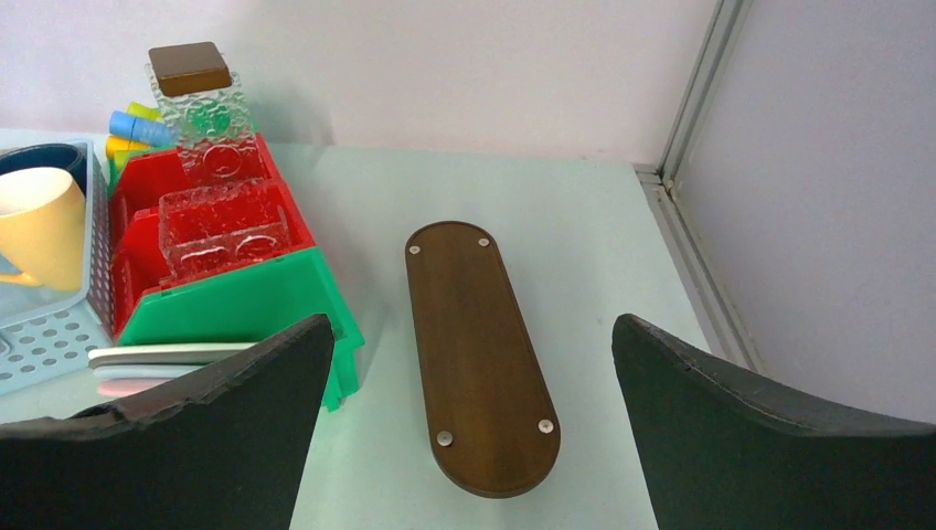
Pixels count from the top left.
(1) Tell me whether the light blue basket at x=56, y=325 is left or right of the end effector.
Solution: Left, I think.
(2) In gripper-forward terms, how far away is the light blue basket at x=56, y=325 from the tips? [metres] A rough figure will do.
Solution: 0.12 metres more.
